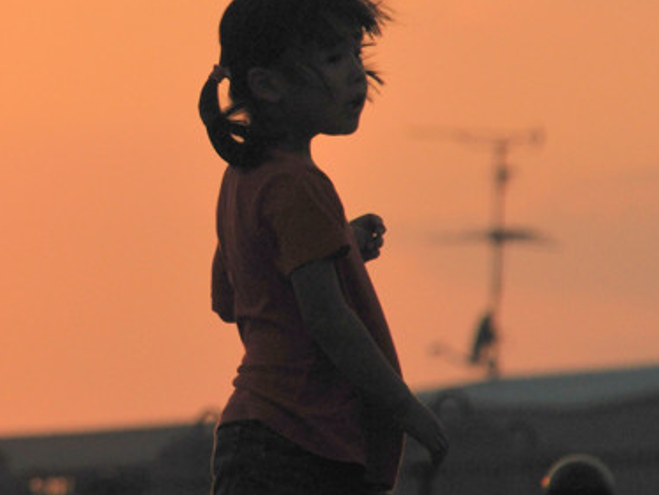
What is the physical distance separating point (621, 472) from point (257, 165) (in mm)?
39034

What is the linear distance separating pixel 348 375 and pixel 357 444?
274mm

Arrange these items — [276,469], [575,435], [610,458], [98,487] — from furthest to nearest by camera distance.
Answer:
[575,435] → [98,487] → [610,458] → [276,469]

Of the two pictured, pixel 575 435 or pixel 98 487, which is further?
pixel 575 435

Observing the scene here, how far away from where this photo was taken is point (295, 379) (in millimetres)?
9042

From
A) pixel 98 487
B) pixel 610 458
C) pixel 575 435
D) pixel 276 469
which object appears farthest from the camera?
pixel 575 435

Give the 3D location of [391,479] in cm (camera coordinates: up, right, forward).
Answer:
(-47, 13, 914)

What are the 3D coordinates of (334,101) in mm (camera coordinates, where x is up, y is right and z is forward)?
(306, 11, 9366)

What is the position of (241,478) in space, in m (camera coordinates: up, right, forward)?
(-0.46, -0.18, 8.98)

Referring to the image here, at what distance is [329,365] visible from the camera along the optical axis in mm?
9076

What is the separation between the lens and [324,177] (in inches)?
360

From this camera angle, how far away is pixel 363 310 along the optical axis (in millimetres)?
9131

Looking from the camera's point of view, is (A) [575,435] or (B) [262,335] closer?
(B) [262,335]

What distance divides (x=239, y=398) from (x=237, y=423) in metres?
0.12

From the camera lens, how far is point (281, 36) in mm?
9357

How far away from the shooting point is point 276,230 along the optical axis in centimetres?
895

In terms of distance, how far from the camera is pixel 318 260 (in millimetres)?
8818

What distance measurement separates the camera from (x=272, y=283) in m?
9.16

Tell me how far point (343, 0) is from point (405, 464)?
17840 millimetres

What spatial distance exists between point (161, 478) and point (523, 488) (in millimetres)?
3113

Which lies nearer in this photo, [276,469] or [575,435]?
[276,469]

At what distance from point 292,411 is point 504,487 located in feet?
62.0

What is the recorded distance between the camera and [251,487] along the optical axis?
29.3 feet
